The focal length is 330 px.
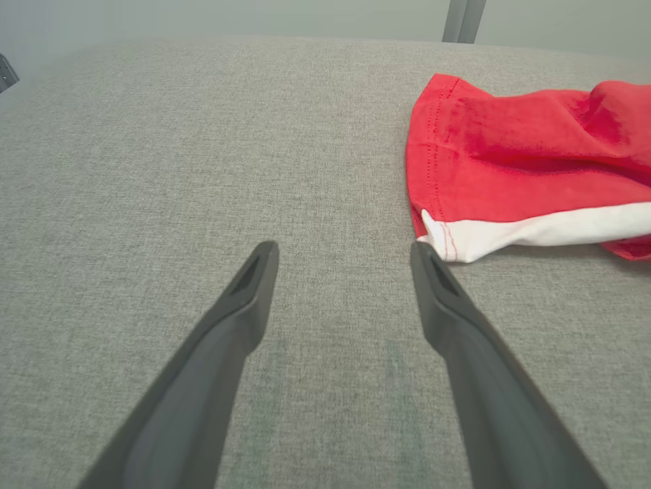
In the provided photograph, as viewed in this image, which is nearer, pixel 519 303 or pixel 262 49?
pixel 519 303

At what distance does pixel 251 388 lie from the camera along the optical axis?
0.126m

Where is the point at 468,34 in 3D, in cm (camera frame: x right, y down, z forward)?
(28.7, -41.9, 64.0)

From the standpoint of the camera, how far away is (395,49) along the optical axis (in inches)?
12.20

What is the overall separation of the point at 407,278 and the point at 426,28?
0.681 m

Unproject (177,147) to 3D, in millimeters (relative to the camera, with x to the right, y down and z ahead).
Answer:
(-92, -61, 207)

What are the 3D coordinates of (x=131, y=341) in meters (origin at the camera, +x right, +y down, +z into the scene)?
(-0.078, 0.039, 0.136)

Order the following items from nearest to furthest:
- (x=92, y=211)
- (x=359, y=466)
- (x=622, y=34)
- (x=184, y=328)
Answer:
1. (x=359, y=466)
2. (x=184, y=328)
3. (x=92, y=211)
4. (x=622, y=34)

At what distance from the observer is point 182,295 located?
14.7 centimetres

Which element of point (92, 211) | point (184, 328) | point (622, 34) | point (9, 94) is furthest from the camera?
point (622, 34)

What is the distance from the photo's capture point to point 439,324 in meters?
0.085

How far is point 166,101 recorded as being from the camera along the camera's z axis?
24.2 centimetres

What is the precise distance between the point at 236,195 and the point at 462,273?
12.1cm

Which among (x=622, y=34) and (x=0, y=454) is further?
(x=622, y=34)

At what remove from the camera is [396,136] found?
211mm

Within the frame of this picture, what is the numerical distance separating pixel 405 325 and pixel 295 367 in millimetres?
48

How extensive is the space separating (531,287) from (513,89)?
18.6cm

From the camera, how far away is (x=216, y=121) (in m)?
0.223

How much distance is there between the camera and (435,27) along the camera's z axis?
0.638m

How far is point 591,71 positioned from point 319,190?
29.0cm

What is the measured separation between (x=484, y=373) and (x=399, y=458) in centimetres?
6.5

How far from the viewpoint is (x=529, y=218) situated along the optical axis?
159mm
